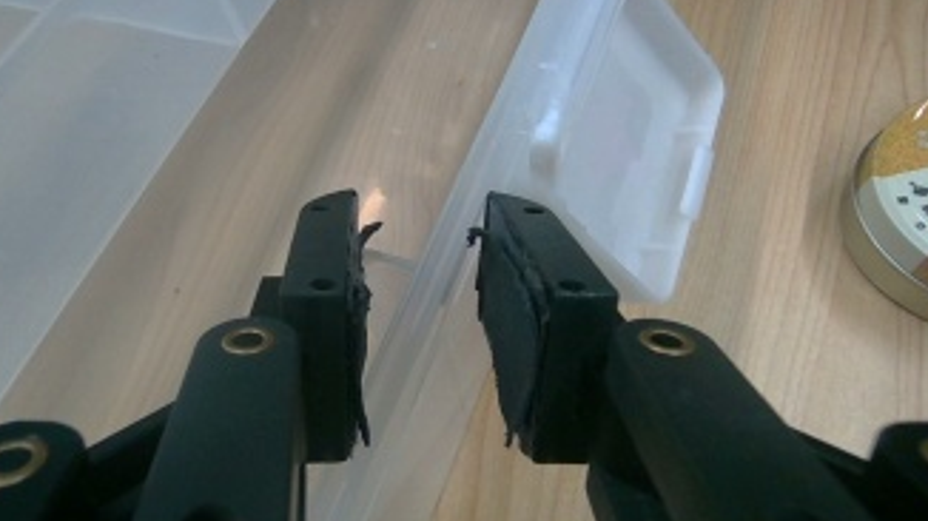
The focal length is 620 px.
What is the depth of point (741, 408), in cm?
6.4
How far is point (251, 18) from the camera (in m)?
0.297
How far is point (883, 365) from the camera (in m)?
0.168
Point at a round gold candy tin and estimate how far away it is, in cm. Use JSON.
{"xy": [912, 206], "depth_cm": 16.4}
